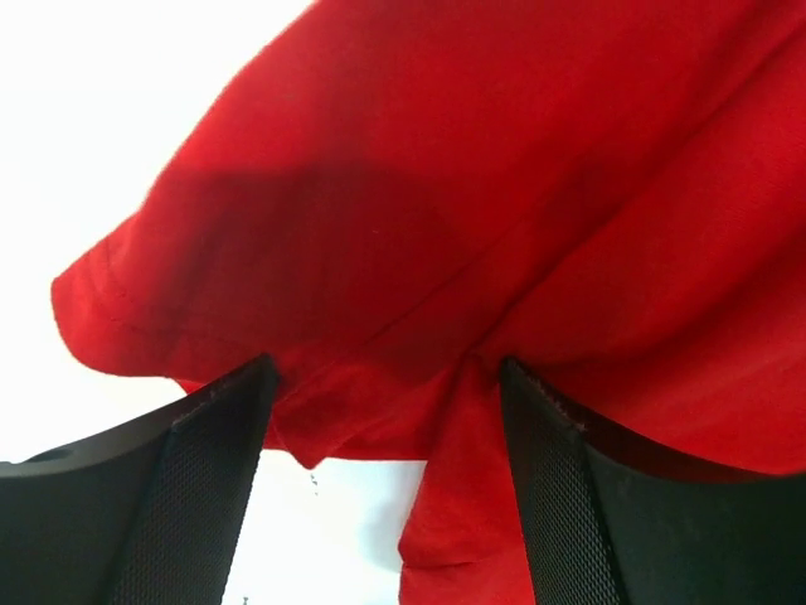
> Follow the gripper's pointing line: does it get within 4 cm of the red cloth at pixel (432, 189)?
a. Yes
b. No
b
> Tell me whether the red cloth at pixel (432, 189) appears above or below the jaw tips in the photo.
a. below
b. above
b
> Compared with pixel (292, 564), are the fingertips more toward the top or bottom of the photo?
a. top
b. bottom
a
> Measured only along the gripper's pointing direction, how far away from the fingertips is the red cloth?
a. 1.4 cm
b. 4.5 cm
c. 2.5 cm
a
